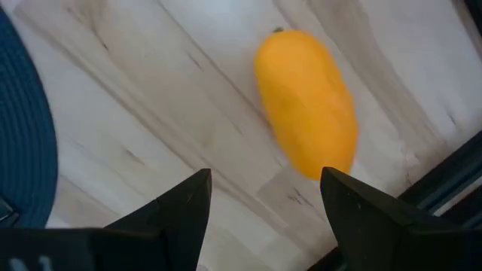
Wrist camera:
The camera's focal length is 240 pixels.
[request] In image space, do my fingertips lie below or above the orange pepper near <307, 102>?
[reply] In the shot, the fingertips are below the orange pepper near <307, 102>.
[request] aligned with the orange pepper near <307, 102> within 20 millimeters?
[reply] no
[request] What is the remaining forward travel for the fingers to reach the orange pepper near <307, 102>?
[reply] Around 0.060 meters to go.
